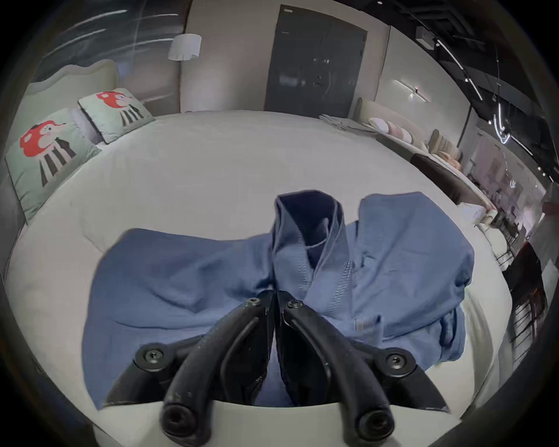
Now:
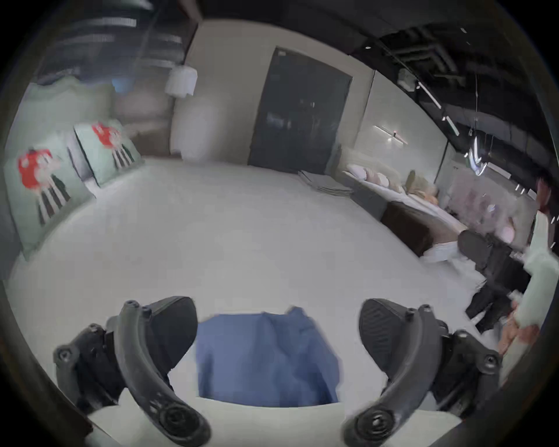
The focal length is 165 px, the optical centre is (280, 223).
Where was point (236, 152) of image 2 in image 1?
[251, 109]
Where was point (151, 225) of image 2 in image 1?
[161, 152]
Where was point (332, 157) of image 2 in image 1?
[352, 110]
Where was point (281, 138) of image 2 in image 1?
[297, 92]
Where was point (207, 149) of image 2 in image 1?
[220, 109]
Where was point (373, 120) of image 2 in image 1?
[393, 74]
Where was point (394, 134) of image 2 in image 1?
[416, 91]
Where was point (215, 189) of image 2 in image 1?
[232, 124]
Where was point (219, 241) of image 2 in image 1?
[237, 153]
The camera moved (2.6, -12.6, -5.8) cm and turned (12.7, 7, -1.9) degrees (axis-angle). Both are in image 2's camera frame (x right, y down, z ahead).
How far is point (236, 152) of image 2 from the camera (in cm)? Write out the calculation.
In image 1: (251, 109)
Lens distortion: too large to triangulate
Estimated depth ≈ 248.2 cm
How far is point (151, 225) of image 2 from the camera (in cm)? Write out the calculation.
In image 1: (161, 152)
Lens distortion: too large to triangulate
Estimated depth ≈ 37.5 cm
